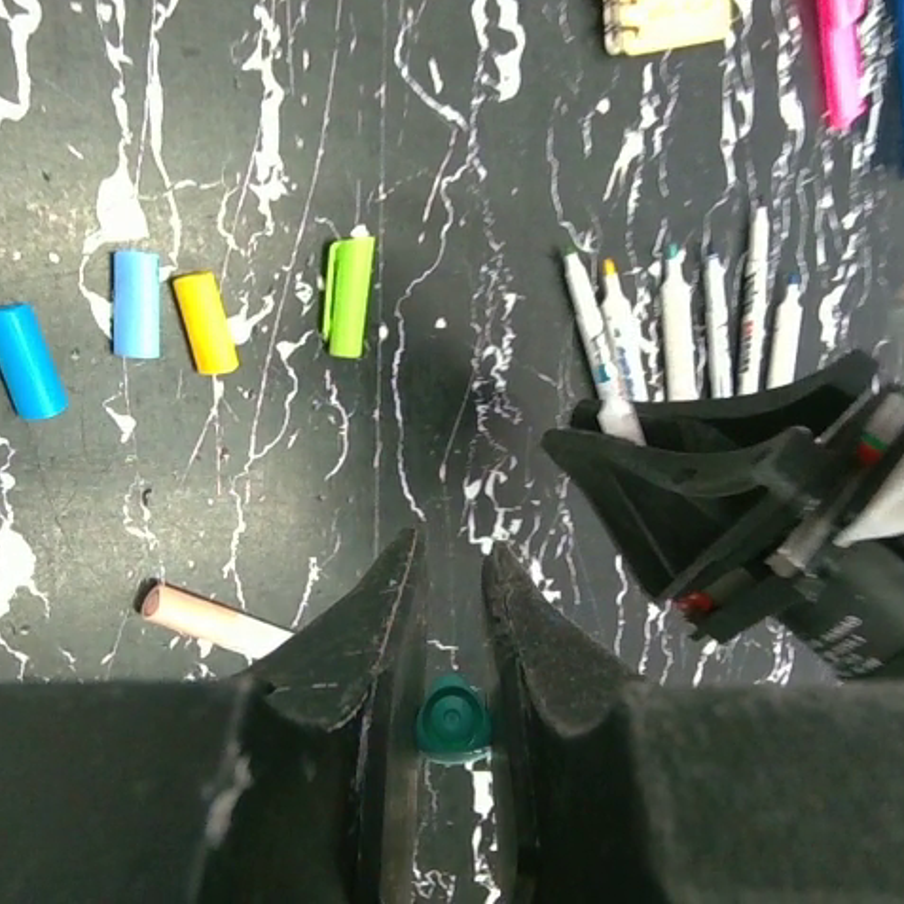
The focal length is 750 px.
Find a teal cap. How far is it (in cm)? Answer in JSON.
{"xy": [453, 719], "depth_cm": 11.5}
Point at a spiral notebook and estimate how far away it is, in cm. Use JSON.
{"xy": [643, 23], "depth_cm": 31.1}
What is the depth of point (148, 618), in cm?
23.7
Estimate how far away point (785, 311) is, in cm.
44.2
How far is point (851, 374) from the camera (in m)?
0.22
